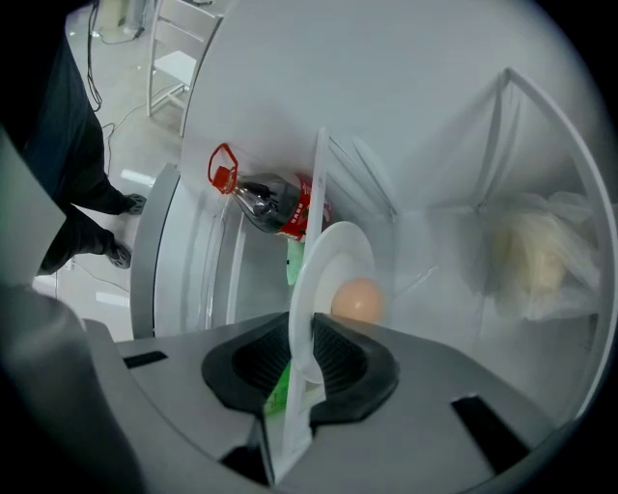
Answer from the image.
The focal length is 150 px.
> Point to the egg, then give the depth in millimetres. If it isn't there, say "missing".
column 357, row 301, 123 millimeters
> If I'm looking through this camera, how far away is pixel column 379, row 218 (millimetres)? Just the number.
342
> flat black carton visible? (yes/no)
No.
